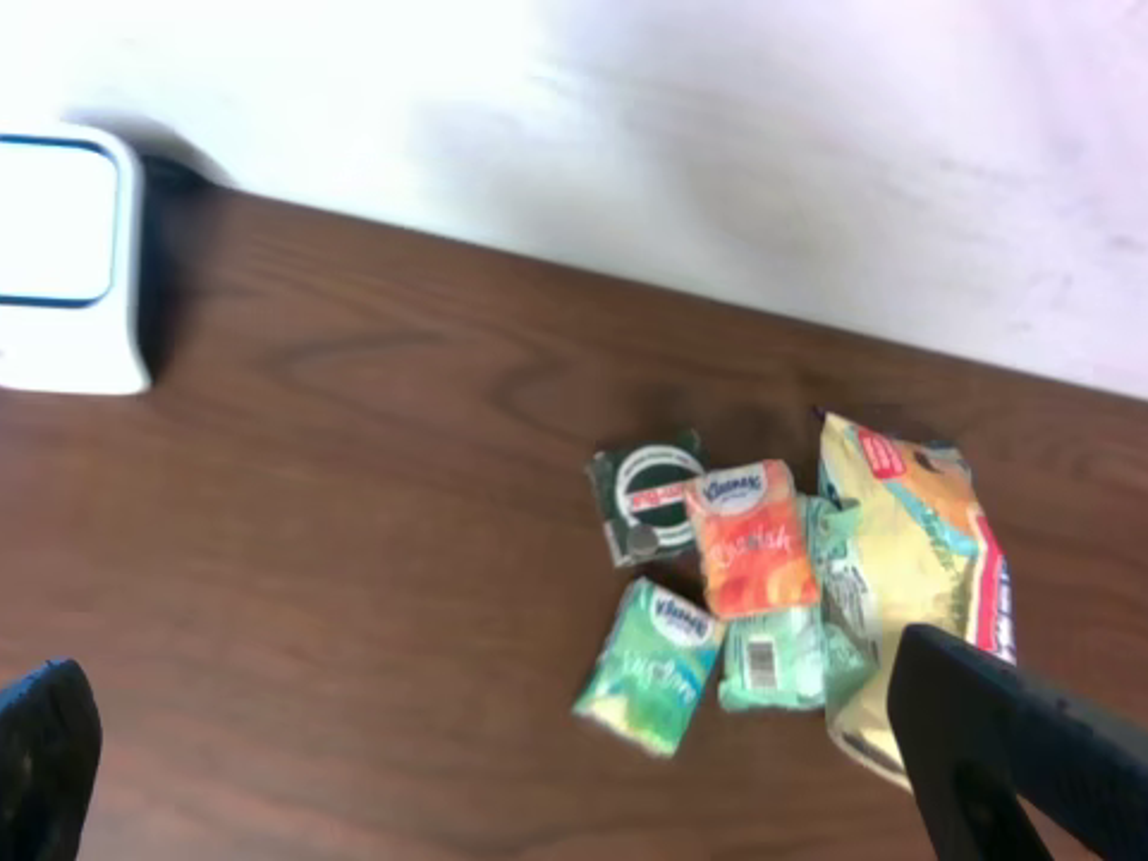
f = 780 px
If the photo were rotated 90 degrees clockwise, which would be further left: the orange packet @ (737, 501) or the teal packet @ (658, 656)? the teal packet
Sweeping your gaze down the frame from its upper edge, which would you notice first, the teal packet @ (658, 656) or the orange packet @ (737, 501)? the orange packet
